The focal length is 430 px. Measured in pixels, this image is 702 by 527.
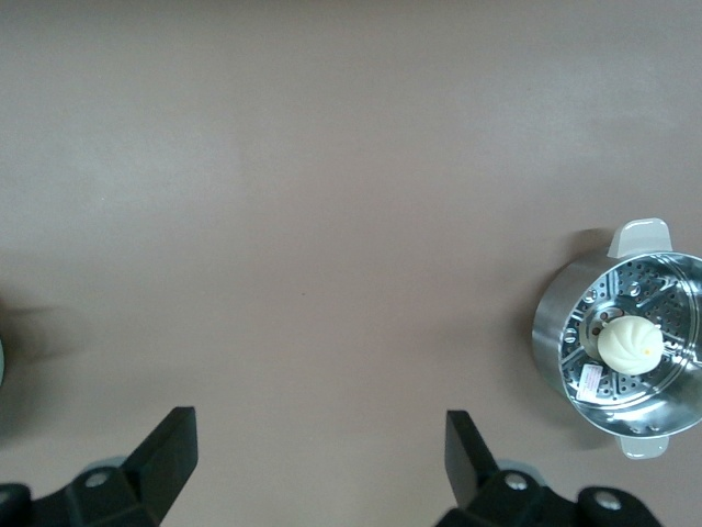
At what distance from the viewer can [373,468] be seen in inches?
24.06

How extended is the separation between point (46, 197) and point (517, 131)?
605 mm

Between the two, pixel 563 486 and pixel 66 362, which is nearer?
pixel 66 362

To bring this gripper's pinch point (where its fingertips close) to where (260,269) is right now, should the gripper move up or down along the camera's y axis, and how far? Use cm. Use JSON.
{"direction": "up", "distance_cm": 5.4}

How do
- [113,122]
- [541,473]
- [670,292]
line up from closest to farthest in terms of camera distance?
[113,122] < [670,292] < [541,473]

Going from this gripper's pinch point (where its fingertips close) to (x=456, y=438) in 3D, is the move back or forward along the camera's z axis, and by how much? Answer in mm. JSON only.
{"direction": "back", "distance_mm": 34}

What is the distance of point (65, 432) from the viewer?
0.583 meters

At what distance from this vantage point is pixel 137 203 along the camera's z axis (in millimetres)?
539

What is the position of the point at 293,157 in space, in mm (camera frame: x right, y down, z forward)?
(-76, -136, 538)

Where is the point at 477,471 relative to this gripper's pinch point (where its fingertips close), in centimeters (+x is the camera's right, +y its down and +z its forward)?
(4.4, -0.4, -5.1)

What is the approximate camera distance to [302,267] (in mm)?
560

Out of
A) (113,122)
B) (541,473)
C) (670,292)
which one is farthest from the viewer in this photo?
(541,473)

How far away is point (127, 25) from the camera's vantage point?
50.6 centimetres

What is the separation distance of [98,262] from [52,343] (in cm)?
12.9

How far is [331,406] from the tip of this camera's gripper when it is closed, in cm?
45.2

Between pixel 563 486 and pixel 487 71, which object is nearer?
pixel 487 71

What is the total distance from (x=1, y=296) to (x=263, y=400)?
368mm

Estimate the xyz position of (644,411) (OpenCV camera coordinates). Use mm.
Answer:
(400, 201, 578)

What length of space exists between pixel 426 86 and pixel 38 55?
18.55 inches

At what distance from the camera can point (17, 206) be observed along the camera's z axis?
53.3cm

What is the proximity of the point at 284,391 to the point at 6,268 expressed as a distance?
396 mm

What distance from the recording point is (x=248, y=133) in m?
0.531

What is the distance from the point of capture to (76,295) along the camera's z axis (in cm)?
55.4

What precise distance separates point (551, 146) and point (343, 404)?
44.3 centimetres

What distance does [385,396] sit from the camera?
23.40 inches

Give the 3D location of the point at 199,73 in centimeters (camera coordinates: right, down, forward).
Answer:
(-19.0, -23.6, 51.7)

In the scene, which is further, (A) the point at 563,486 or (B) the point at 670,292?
(A) the point at 563,486
